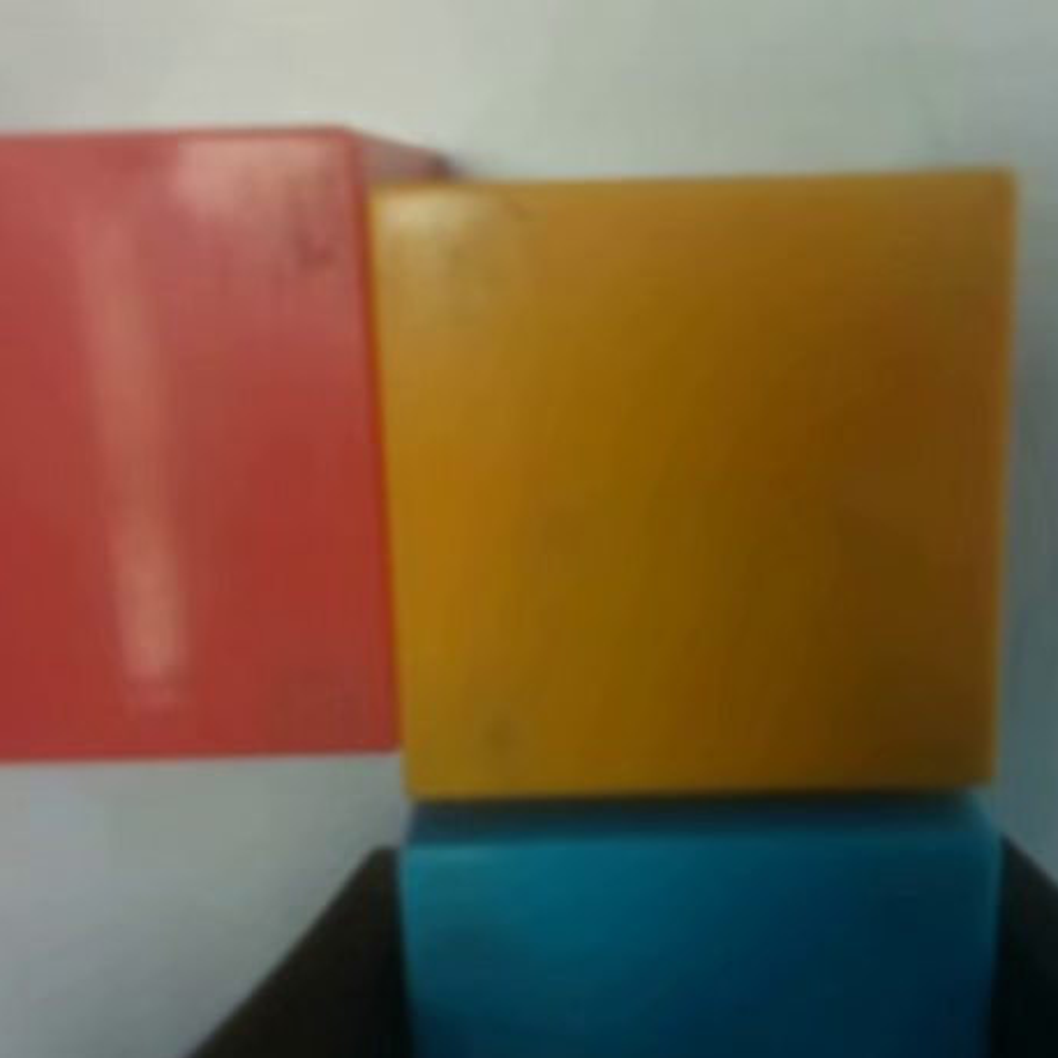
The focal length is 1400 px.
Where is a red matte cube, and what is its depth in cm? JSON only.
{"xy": [125, 440], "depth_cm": 9.8}
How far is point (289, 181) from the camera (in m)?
0.094
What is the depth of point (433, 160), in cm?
11.9
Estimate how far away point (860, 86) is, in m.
0.122
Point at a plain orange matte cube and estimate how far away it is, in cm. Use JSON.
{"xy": [691, 472], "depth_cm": 9.7}
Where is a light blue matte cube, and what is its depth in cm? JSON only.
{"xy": [691, 962], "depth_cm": 9.6}
